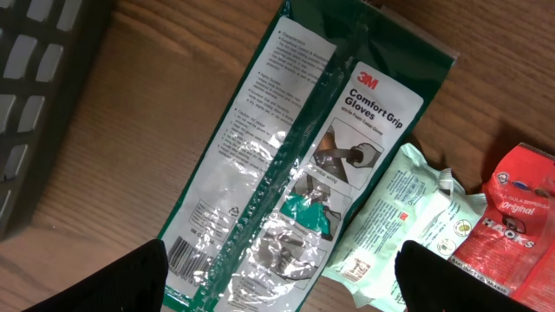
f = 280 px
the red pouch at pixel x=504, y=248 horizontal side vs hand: right
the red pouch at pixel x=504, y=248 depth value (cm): 20.6
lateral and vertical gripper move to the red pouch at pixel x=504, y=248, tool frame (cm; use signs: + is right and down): (16.7, 8.0)
